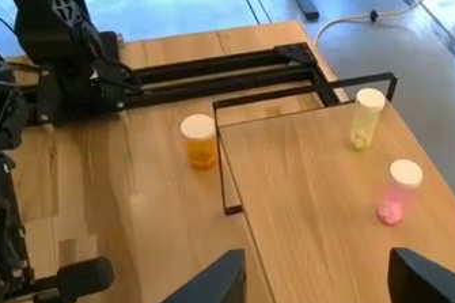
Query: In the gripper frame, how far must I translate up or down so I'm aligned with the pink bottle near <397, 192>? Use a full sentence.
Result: The TCP, moving up or down in the tool frame to center on the pink bottle near <397, 192>, needs to go 0.071 m down.
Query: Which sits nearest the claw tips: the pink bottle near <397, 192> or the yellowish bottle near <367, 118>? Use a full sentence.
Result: Between the pink bottle near <397, 192> and the yellowish bottle near <367, 118>, the closer to the fingers is the pink bottle.
